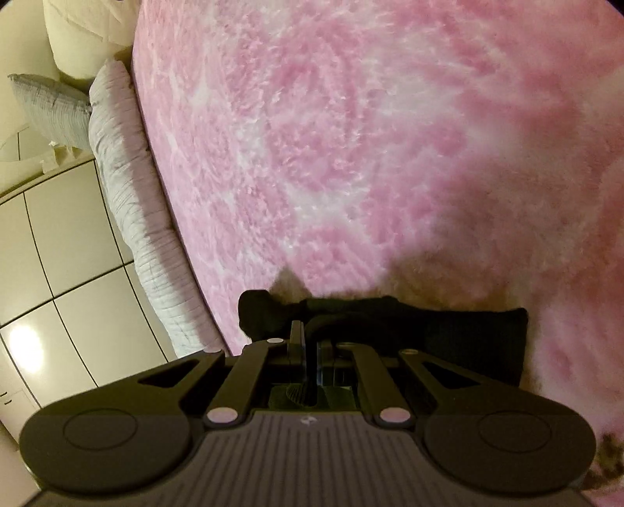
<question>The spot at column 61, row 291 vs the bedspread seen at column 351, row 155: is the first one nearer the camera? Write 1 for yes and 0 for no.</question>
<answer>0</answer>
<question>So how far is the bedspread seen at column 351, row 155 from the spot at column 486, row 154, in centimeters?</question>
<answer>approx. 8.6 centimetres</answer>
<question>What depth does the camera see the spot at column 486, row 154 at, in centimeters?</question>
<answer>approx. 9.9 centimetres</answer>
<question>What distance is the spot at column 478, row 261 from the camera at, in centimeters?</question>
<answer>approx. 12.3 centimetres</answer>
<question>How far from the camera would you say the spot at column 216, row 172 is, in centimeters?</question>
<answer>approx. 37.0 centimetres</answer>
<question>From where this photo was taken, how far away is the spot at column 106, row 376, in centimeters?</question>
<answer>approx. 153.8 centimetres</answer>
